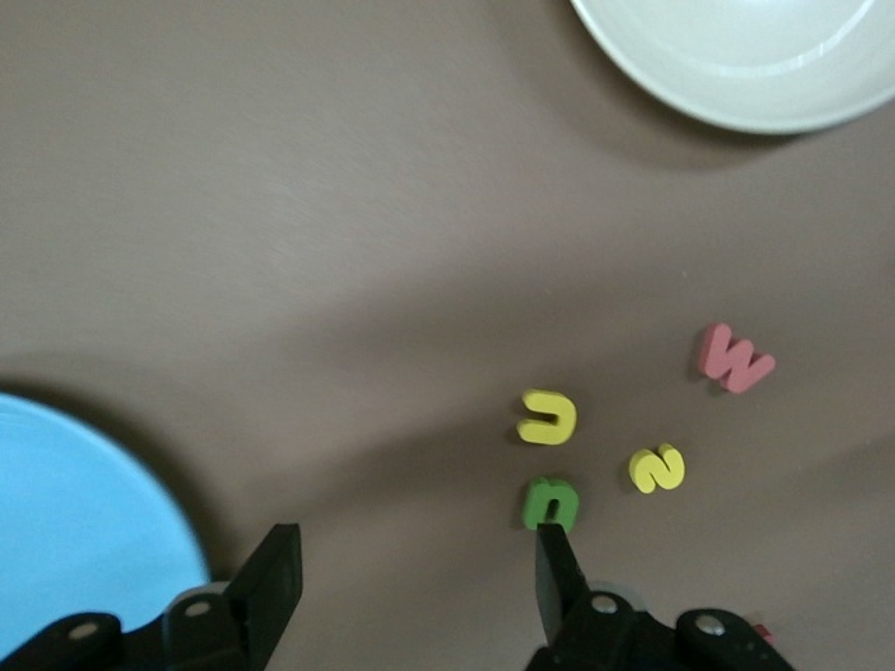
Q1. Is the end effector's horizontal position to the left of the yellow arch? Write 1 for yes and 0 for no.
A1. 1

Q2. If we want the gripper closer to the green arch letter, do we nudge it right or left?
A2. right

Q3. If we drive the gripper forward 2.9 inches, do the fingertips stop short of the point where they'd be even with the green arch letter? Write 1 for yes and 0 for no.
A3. 1

